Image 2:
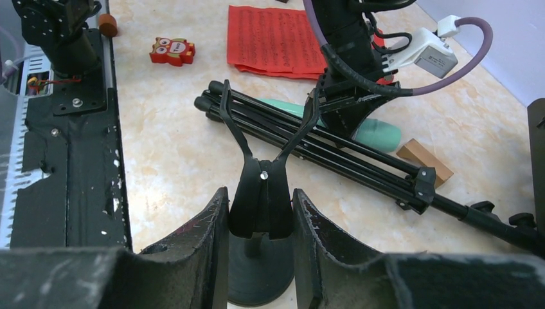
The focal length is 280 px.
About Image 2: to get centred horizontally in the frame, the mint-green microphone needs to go left.
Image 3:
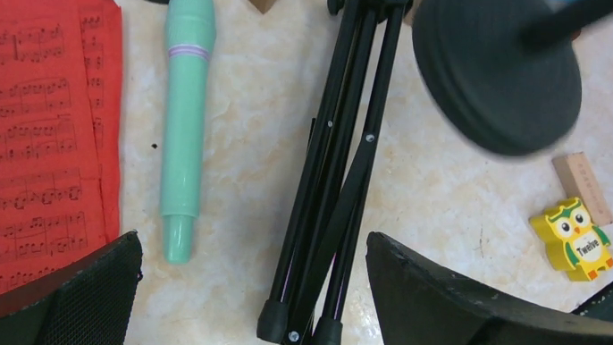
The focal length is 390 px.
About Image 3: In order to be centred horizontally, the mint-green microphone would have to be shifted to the right.
